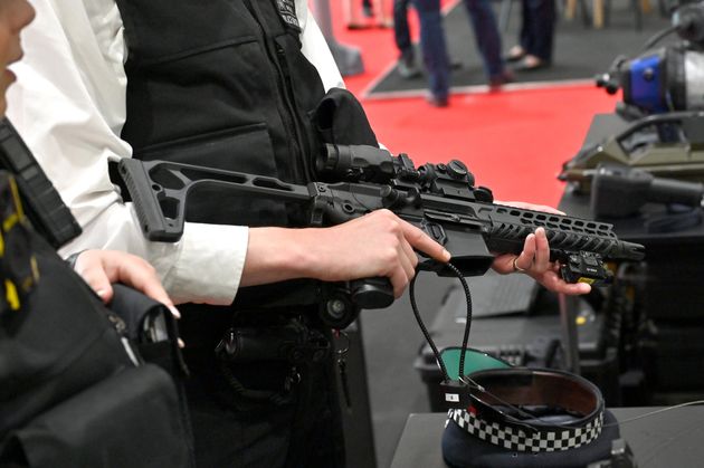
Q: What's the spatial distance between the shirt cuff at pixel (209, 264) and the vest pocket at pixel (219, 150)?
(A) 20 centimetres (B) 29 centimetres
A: (A)
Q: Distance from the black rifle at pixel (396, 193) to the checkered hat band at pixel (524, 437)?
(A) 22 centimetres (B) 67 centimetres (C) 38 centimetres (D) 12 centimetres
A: (C)
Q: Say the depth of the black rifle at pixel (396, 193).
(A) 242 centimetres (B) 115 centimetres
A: (A)
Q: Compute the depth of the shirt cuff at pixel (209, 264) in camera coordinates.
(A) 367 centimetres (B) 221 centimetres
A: (B)
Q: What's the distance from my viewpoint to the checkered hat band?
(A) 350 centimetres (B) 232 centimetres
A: (B)
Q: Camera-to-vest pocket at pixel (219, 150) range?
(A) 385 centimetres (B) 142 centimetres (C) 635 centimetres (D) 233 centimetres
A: (D)
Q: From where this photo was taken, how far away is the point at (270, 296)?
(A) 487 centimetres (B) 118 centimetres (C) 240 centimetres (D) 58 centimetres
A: (C)
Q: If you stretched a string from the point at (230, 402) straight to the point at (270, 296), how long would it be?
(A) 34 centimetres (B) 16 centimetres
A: (B)
